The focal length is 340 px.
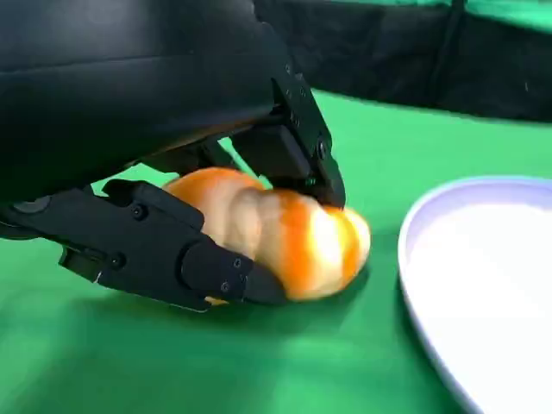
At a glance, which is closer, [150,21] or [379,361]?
[150,21]

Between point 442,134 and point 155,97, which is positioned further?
point 442,134

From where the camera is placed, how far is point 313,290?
132 mm

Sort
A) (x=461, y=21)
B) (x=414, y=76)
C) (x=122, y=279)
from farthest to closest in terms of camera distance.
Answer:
(x=414, y=76), (x=461, y=21), (x=122, y=279)

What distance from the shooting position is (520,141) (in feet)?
1.096

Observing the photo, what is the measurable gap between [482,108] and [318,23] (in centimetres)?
38.0

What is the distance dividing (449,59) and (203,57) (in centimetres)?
72.7

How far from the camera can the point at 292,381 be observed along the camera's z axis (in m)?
0.123

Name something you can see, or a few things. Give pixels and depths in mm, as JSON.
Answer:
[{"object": "bread", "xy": [285, 237], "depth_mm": 127}, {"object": "plate", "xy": [483, 285], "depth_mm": 160}]

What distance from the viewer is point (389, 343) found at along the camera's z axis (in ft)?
0.451

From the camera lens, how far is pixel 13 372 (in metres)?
0.121

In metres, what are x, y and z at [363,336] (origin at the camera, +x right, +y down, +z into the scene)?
(0.034, 0.053, 0.140)

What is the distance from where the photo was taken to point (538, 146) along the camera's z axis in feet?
1.066

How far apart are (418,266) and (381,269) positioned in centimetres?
1.8

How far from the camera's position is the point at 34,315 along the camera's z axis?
14.1 cm

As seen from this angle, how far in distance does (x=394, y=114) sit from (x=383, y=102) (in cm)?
39.5

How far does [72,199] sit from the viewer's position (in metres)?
0.076

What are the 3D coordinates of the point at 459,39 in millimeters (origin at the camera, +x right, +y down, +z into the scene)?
(338, -321, 635)
